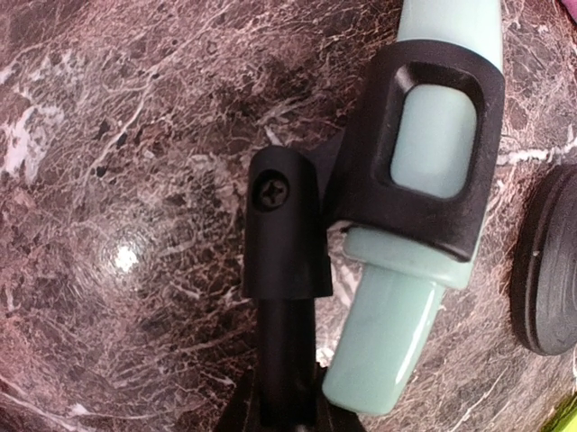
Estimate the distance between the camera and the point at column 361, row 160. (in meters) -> 0.063 m
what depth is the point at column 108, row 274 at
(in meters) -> 0.095 m
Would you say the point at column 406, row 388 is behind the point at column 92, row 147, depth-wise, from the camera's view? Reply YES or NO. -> YES
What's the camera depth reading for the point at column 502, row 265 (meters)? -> 0.121 m
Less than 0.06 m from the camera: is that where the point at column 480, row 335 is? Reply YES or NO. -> NO
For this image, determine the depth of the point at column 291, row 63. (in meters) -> 0.099 m
